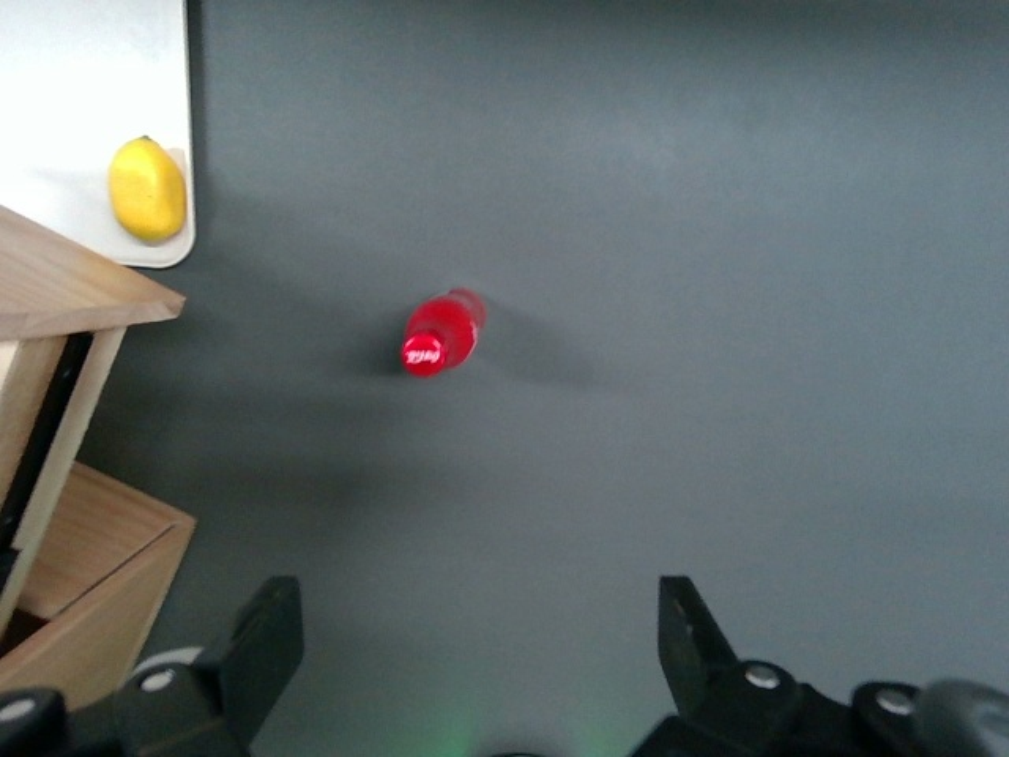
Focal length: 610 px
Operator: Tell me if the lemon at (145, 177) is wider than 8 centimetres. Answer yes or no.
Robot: No
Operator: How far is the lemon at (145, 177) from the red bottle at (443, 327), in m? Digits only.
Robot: 0.296
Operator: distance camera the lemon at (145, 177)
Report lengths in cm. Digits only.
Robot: 49.0
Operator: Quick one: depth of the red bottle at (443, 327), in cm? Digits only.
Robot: 40.6
